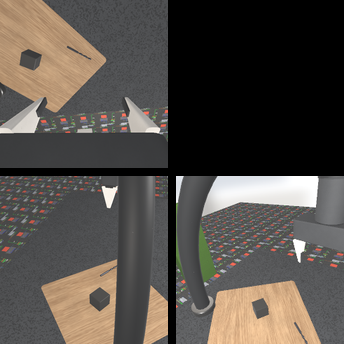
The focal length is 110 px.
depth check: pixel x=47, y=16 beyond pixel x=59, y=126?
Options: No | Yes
No

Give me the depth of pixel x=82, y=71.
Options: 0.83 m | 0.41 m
0.41 m

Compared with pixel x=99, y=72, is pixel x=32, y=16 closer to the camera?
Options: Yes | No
Yes

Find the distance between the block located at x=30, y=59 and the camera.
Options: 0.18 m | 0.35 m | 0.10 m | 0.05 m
0.35 m

